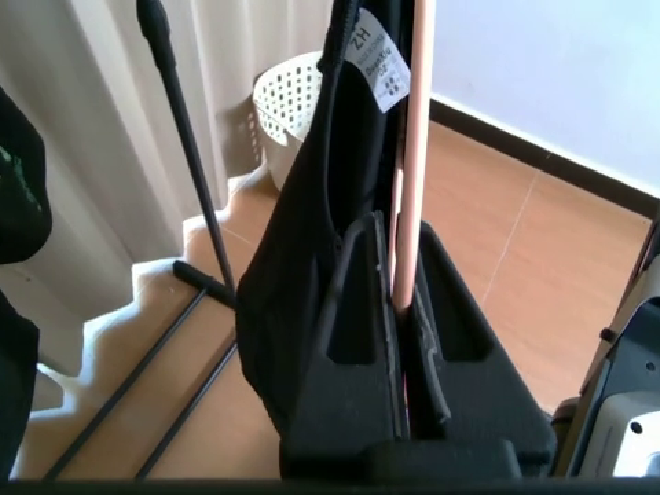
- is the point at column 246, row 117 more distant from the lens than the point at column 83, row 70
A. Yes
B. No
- A
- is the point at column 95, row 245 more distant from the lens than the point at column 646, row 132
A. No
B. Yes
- A
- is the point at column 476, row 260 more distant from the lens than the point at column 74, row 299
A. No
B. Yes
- B
